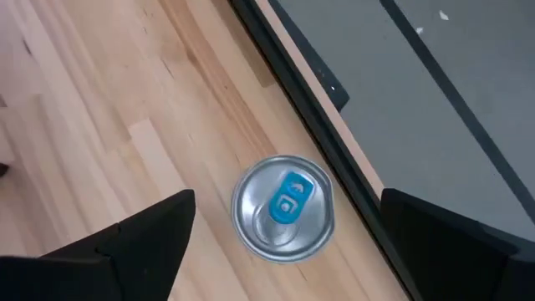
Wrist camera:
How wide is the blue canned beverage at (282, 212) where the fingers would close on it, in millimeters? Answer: about 50 mm
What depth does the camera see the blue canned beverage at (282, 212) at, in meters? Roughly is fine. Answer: about 0.13 m
